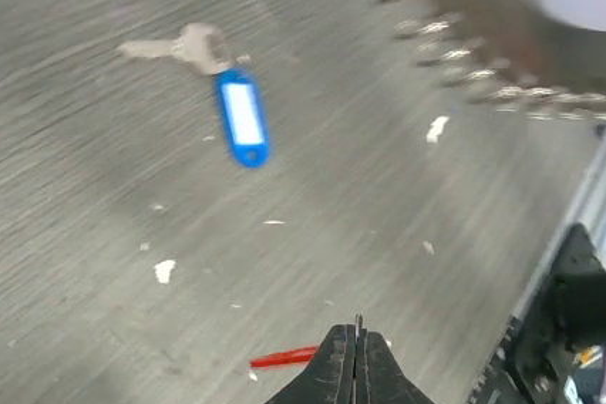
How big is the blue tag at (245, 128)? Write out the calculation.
Actual size ≈ 4.9 cm
Edges: (232, 69), (255, 167)
Size in pixels = √((255 - 232)² + (167 - 69)²) = 101 px
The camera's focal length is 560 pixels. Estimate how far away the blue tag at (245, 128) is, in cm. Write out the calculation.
Depth = focal length × actual size / size in pixels = 560 × 4.9 / 101 = 27.2 cm
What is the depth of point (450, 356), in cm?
36.7
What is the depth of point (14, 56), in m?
0.206
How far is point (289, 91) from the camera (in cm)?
30.2
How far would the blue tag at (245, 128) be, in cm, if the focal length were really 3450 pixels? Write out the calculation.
Depth = focal length × actual size / size in pixels = 3450 × 4.9 / 101 = 167.4 cm
